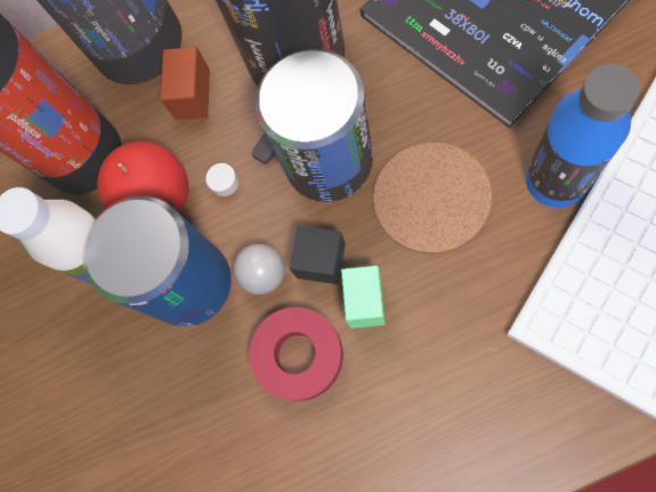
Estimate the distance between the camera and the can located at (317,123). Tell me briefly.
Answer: Depth: 0.412 m.
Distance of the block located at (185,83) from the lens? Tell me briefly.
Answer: I'd say 0.520 m.
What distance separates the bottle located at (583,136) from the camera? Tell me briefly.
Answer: Looks like 0.387 m.
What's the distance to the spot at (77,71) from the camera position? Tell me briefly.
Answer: 0.582 m or so.
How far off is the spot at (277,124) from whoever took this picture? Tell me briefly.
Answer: Its depth is about 0.416 m.
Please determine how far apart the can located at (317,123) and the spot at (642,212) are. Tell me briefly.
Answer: The distance is about 0.250 m.
